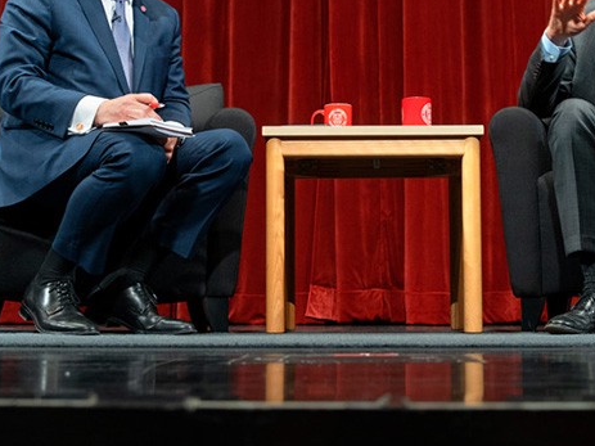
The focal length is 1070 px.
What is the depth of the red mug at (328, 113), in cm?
273.4
